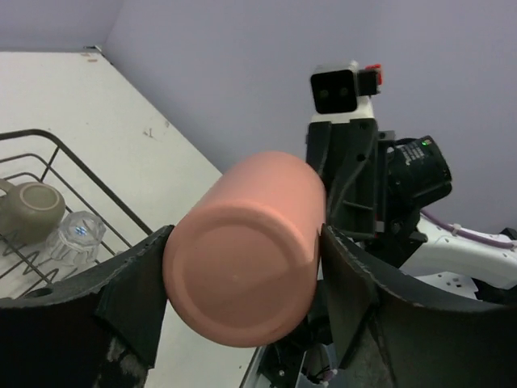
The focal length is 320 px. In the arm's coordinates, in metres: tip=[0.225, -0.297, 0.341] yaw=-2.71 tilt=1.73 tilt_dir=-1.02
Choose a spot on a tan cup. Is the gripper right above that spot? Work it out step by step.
Tan cup: at (241, 256)
Spot straight below the gripper: (246, 248)
Gap right in the image ~ -0.013 m
Gap up in the image ~ -0.026 m
Image right, in the arm's axes = (cos(yaw), sin(yaw)) = (cos(-2.71), sin(-2.71)) = (-0.908, -0.418)
Image up, in the arm's axes = (-sin(yaw), cos(yaw)) = (0.418, -0.908)
Move = gap right * image right + gap up * image up = -0.013 * (-0.908, -0.418) + (-0.026) * (0.418, -0.908) = (0.001, 0.029) m
New position = tip + move = (0.225, -0.297) + (0.001, 0.029) = (0.226, -0.268) m
Distance to move = sqrt(0.001**2 + 0.029**2) = 0.029 m
Lined up (within 0.02 m)? 0.029 >= 0.02, so no
